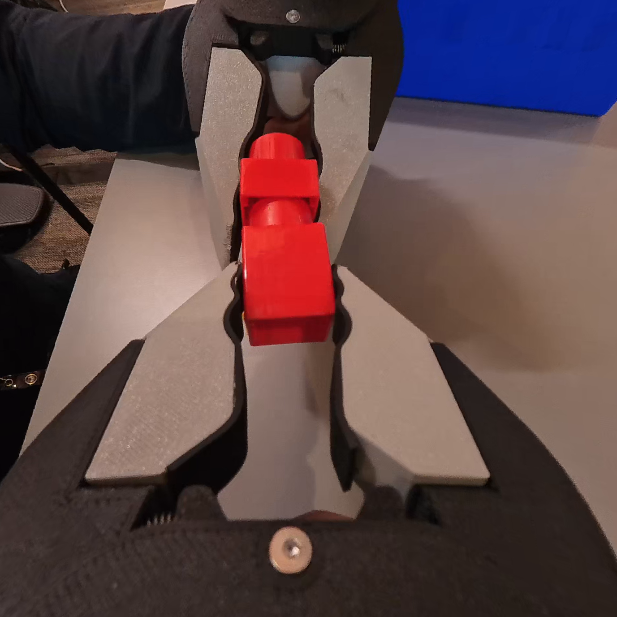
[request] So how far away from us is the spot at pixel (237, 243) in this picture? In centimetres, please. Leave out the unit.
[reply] 16.4
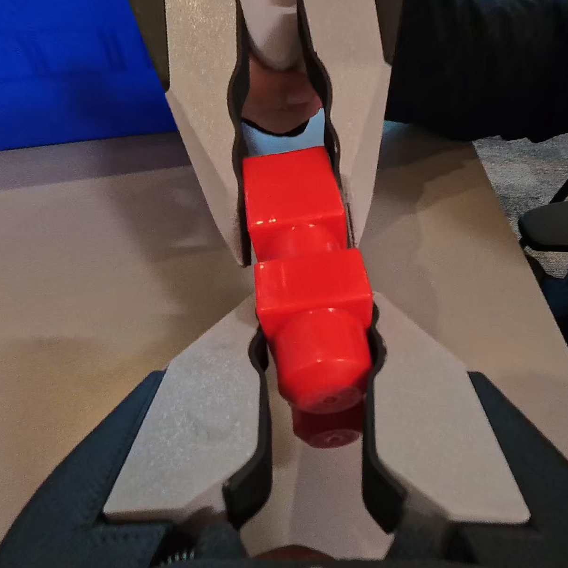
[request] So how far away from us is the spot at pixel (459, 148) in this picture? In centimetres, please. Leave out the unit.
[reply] 34.8
